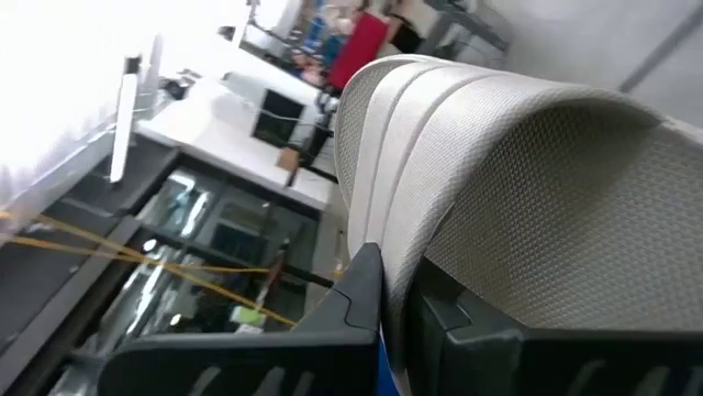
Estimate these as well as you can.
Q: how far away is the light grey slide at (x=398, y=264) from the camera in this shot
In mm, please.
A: The light grey slide at (x=398, y=264) sits about 83 millimeters away.
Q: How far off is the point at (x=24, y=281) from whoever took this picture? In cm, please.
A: 284.7 centimeters, roughly.
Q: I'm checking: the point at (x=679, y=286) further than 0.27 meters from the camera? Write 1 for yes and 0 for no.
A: 0
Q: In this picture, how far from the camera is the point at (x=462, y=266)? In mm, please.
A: I'd say 148 millimeters.
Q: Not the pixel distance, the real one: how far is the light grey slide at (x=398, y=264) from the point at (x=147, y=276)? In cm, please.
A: ~389.9 centimeters
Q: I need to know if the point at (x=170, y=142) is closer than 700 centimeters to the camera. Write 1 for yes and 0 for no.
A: 1
